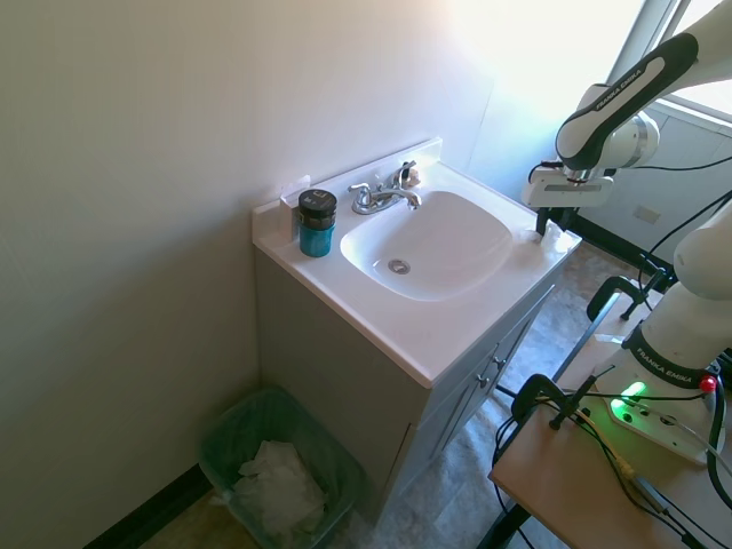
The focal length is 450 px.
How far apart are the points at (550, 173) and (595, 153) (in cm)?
16.9
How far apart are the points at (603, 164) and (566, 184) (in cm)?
15.8
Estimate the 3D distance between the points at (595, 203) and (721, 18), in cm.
43.2
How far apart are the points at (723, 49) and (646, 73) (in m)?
0.088
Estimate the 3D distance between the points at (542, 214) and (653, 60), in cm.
38.4
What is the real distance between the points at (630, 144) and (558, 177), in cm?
16.7
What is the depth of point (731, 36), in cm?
58.3
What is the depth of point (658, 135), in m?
0.777
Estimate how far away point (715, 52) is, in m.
0.598
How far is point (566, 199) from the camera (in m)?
0.959
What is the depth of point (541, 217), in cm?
99.5
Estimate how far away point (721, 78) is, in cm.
62.5
